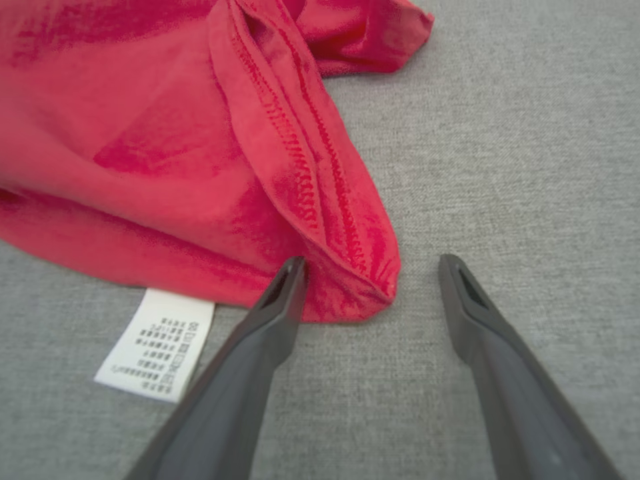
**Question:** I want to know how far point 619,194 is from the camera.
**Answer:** 9.4 centimeters

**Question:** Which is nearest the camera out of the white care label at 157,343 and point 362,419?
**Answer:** point 362,419

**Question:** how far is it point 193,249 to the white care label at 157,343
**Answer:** 3.1 centimeters

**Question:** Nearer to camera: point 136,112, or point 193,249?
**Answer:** point 193,249

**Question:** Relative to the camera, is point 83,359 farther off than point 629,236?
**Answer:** yes

